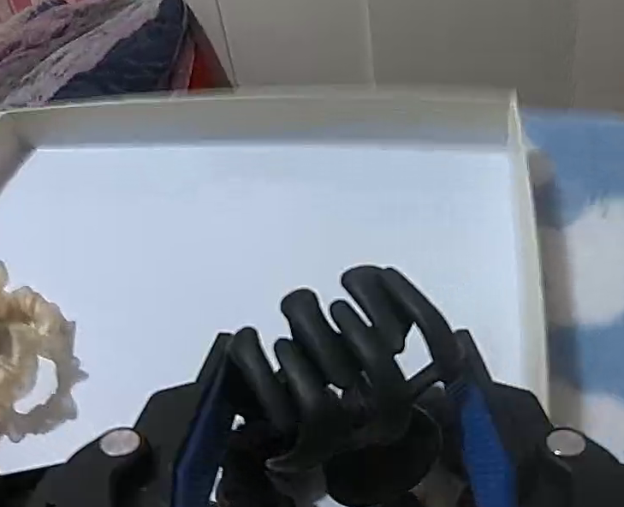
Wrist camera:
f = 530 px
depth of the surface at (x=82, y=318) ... 23 centimetres
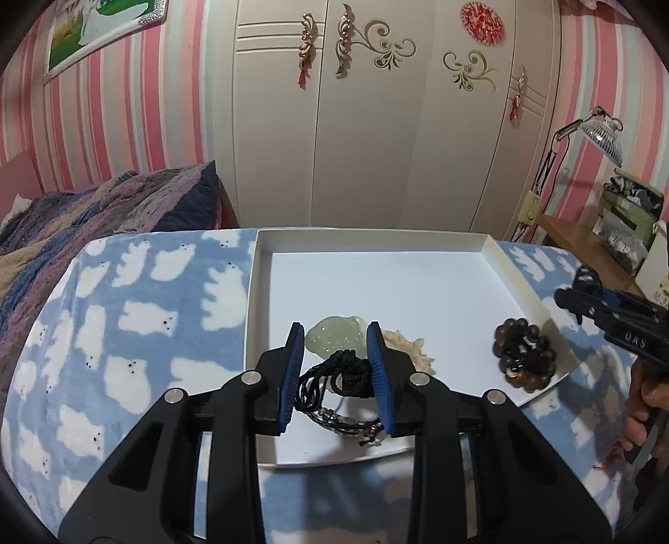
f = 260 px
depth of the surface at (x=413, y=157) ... 97 centimetres
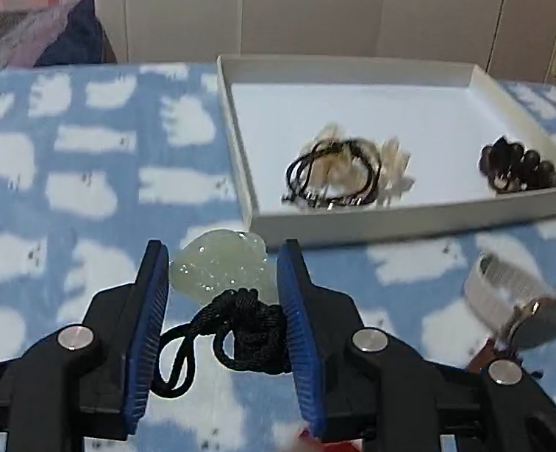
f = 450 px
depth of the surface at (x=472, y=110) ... 49 centimetres
